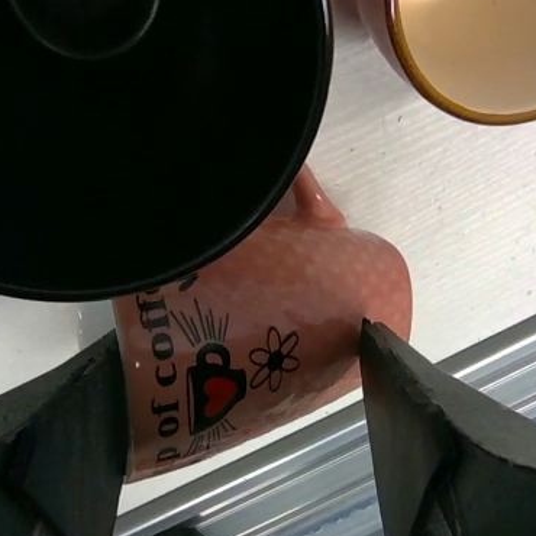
* **closer to gripper tips (the pinkish-brown mug seen at column 270, row 313, the dark mug seen at column 67, row 81):** the pinkish-brown mug
* **fingertip approach distance the orange mug seen at column 530, row 9:** 5.6 centimeters
* **the orange mug seen at column 530, row 9 left/right from fingers:** right by 7.0 centimeters
